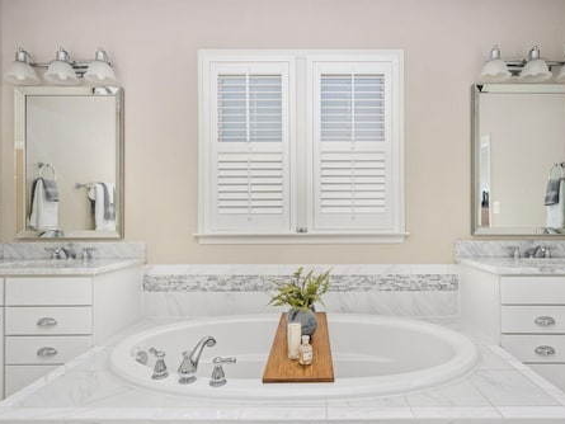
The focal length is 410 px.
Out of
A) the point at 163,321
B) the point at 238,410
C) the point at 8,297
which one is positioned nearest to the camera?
the point at 238,410

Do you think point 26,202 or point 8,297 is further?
point 26,202

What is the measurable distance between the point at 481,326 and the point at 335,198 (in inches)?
45.4

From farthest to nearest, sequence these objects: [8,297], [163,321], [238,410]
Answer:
[163,321]
[8,297]
[238,410]

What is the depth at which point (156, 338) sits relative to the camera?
2146mm

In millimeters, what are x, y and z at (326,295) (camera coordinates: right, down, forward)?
(293, 543, 2628)

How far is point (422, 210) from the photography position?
8.69ft

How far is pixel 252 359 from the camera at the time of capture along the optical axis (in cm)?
235

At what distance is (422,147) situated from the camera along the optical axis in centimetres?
266

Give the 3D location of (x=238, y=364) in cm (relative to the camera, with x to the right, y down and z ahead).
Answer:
(-25, 88, 233)

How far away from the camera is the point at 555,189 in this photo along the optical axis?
262cm

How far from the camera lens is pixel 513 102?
2641 millimetres

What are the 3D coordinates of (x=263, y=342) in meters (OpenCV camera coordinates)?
(-0.11, 0.77, 2.40)

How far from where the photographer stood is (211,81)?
2.71 meters

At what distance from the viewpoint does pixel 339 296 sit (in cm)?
262

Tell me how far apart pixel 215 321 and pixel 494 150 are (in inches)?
81.3

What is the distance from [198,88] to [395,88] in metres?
1.27

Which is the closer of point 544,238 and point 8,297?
point 8,297

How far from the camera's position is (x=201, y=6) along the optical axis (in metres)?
2.75

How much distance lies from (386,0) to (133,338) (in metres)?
2.52

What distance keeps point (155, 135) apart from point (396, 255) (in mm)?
1770

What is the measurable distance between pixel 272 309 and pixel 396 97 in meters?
1.59

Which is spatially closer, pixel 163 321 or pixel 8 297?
pixel 8 297
